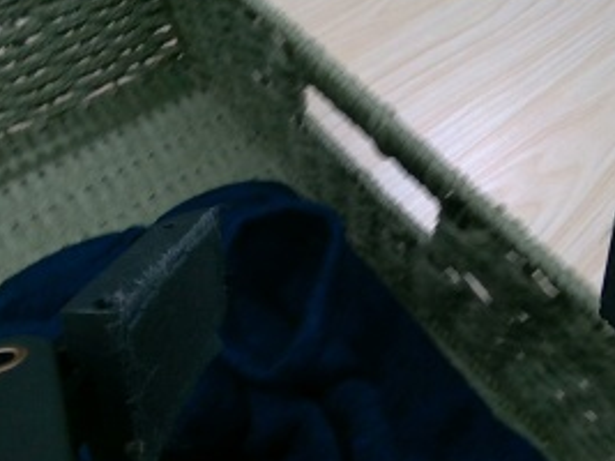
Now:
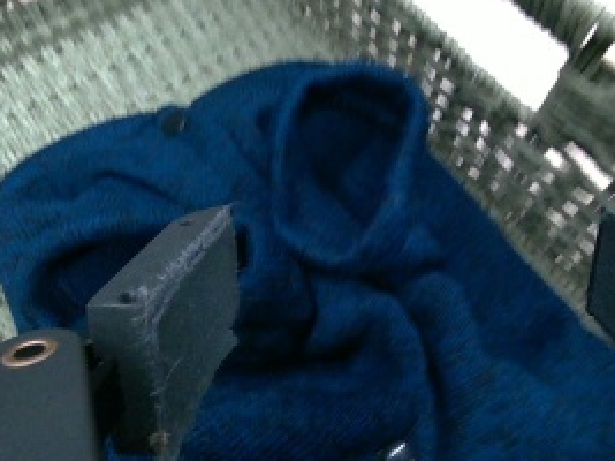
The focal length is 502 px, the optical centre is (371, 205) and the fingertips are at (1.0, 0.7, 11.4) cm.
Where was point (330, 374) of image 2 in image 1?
out of view
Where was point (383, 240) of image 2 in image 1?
[301, 357]
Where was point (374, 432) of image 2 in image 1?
out of view
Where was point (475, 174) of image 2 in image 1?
[402, 279]
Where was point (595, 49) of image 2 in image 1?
[455, 206]
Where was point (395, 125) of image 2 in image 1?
[320, 249]
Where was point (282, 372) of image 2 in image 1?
out of view
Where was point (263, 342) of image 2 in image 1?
[204, 448]
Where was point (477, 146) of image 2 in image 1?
[398, 259]
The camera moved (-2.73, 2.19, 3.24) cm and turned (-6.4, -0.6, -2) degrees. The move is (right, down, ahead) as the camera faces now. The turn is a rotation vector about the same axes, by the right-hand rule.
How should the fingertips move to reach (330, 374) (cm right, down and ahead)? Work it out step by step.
Match in image 1: out of view, so can't triangulate
Estimated depth: about 14.9 cm
Right of the camera = (x - centre x) * depth / focal length = (330 - 371) * 14.9 / 502 = -1.2 cm
Down from the camera = (y - centre y) * depth / focal length = (374 - 205) * 14.9 / 502 = 5.0 cm
From the fingertips = (right, down, depth) - fingertips = (-1.2, 5.0, 14.9) - (1.0, 0.7, 11.4) = (-2.2, 4.3, 3.5) cm
Would closing now pinch that exact spot? no
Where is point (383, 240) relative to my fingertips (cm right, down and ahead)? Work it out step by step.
Match in image 1: (301, 357)
Lens distortion: small
Without the rotation = (301, 357) rotated by (6.4, 0.6, 2) degrees = (304, 295)
Shift in x = 304 - 383 = -79 px
Pixels from centre = 304 - 371 = -67 px
Depth = (focal length * move right - pixels from centre * move ahead) / shift = (502 * (-2.73) - (-67) * 3.24) / (-79) = (-1370.46 - (-217.08)) / (-79) = -1153.38 / (-79) = 14.6 cm
Right of the camera = (x - centre x) * depth / focal length = (383 - 371) * 14.6 / 502 = 0.3 cm
Down from the camera = (y - centre y) * depth / focal length = (240 - 205) * 14.6 / 502 = 1.0 cm
From the fingertips = (right, down, depth) - fingertips = (0.3, 1.0, 14.6) - (1.0, 0.7, 11.4) = (-0.7, 0.3, 3.2) cm
Would closing now pinch that exact spot? no
